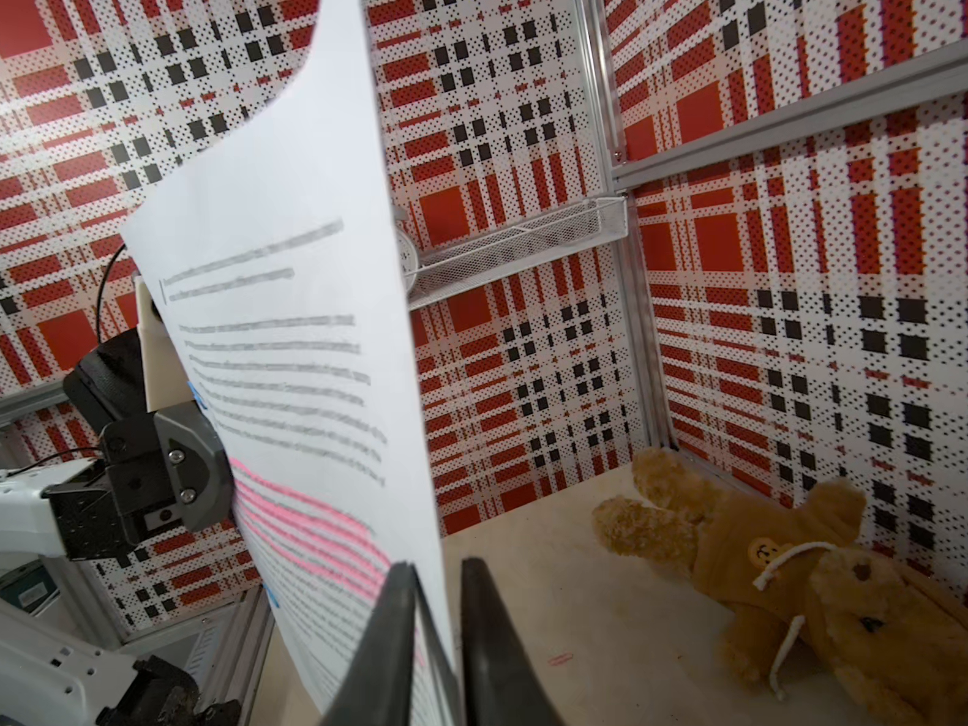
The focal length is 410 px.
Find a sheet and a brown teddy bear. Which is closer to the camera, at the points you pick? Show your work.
Sheet: at (260, 238), depth: about 10.2 cm
Brown teddy bear: at (909, 651), depth: about 31.4 cm
Comparison: 10.2 < 31.4
Closer to the camera: sheet
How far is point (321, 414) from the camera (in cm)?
10.3
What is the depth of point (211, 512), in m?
0.218
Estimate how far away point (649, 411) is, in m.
0.772
